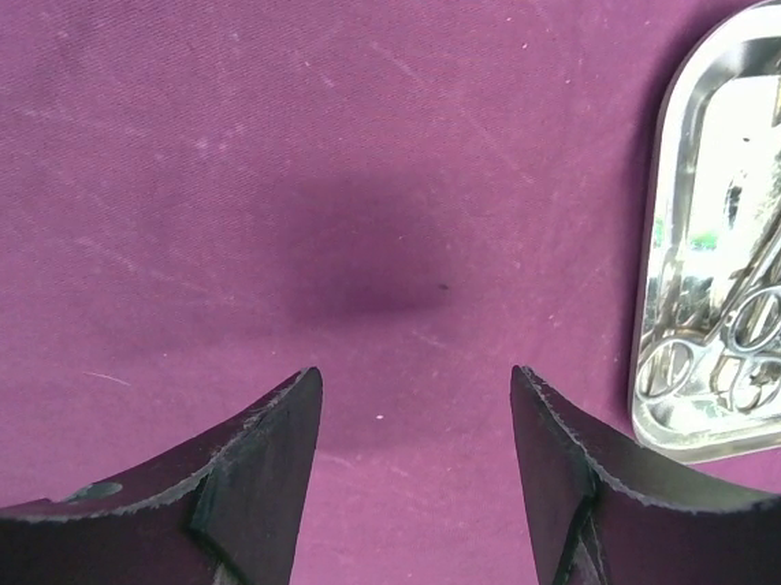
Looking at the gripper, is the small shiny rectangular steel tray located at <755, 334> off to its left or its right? right
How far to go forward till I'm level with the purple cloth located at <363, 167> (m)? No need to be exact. 0.05
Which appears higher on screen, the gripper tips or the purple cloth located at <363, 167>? the purple cloth located at <363, 167>
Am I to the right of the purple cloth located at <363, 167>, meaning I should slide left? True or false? true
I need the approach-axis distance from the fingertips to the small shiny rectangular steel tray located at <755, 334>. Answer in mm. 38
